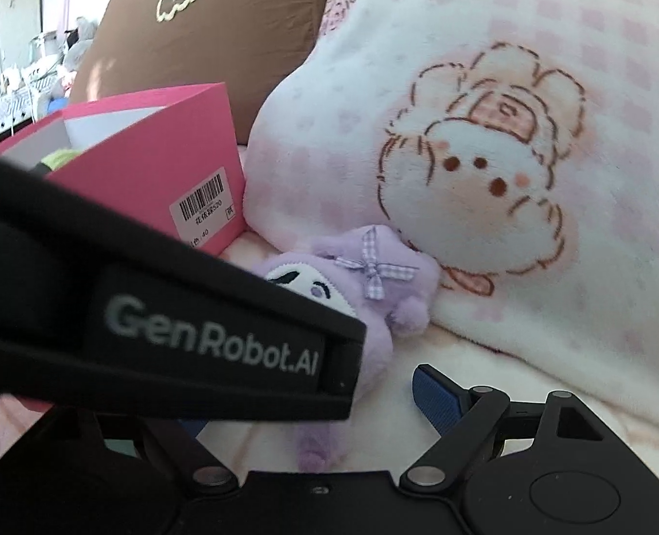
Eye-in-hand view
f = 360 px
Question: What's the distance to the surface at 359,283 from the camera position?
Answer: I'd estimate 13.8 centimeters.

Question: Depth ordering question: the surface at 407,91 in front of the surface at 303,207 relative to the camera? (Y/N)
Answer: Y

Question: The surface at 470,306 is how far from the camera?
Answer: The surface at 470,306 sits about 15.9 centimeters away.

